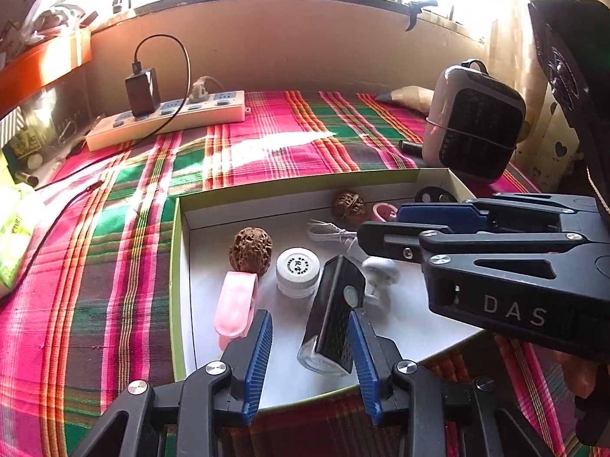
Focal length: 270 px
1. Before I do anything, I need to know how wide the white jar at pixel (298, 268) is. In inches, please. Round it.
1
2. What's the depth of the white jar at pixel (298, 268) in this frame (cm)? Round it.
16
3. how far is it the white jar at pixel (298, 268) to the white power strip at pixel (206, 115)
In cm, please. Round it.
28
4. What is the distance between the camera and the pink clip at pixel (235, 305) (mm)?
134
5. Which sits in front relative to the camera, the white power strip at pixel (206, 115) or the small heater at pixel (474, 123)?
small heater
